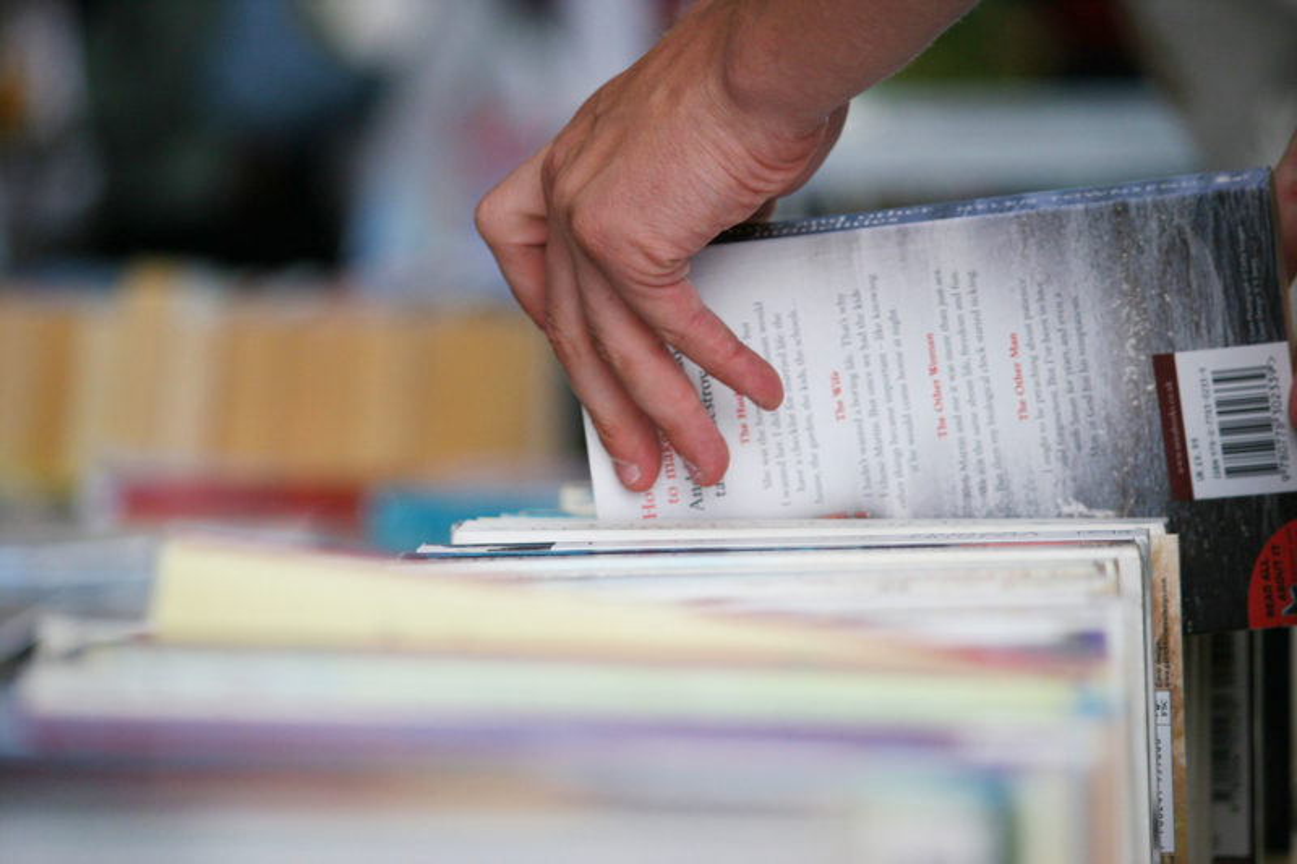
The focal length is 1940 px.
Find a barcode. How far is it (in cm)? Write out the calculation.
Position in the image: (1245, 422)
Edges: (1237, 368), (1252, 475)
Apparent size = sqrt((1252 - 1237)^2 + (475 - 368)^2) = 108 px
Real size: about 3.0 cm
Depth = focal length * real size / apparent size = 1940 * 3.0 / 108 = 53.9 cm
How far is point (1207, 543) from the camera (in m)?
0.53
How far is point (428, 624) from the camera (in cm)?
41.5
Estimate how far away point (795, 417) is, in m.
0.57
